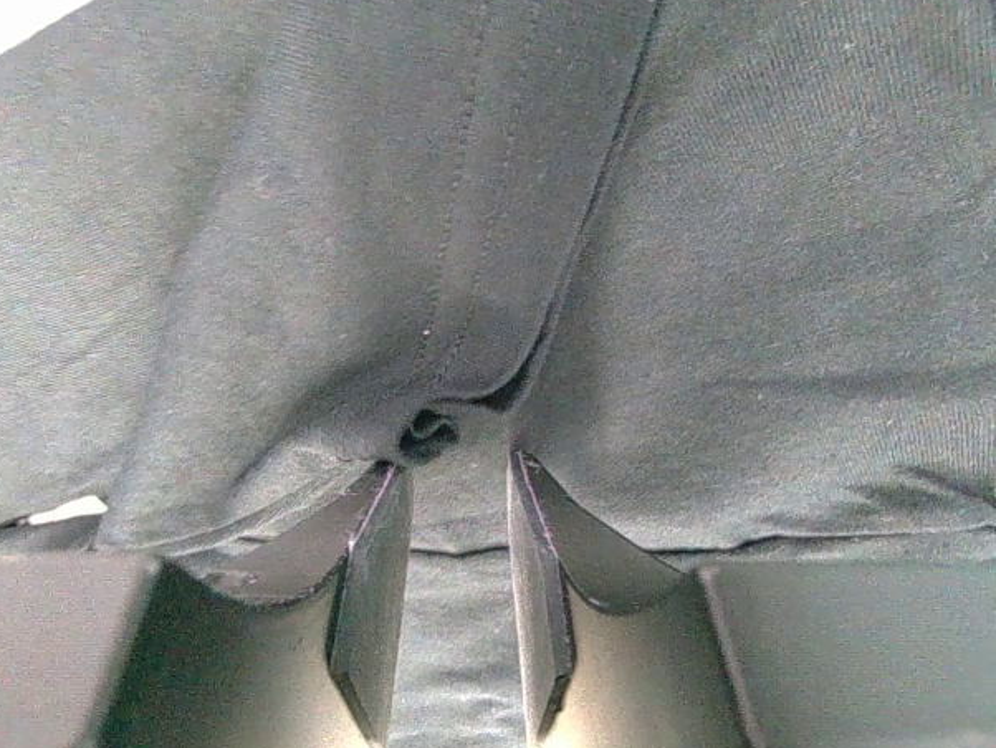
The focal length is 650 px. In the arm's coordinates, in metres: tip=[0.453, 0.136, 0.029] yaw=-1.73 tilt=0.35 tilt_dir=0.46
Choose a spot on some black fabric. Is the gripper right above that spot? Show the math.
Black fabric: at (770, 366)
Going straight down, the gripper lands at: (460, 454)
Gap right in the picture ≈ 0.061 m
Gap up in the picture ≈ 0.033 m
Picture right, in the arm's axes = (cos(yaw), sin(yaw)) = (cos(-1.73), sin(-1.73)) = (-0.159, -0.987)
Picture up, in the arm's axes = (-sin(yaw), cos(yaw)) = (0.987, -0.159)
Move = gap right × picture right + gap up × picture up = 0.061 × (-0.159, -0.987) + 0.033 × (0.987, -0.159) = (0.023, -0.065) m
Goal = tip + move = (0.453, 0.136) + (0.023, -0.065) = (0.476, 0.071) m
Length of the move = √(0.023² + (-0.065)²) = 0.069 m
Lined up (within 0.02 m)? 0.069 ≥ 0.02, so no
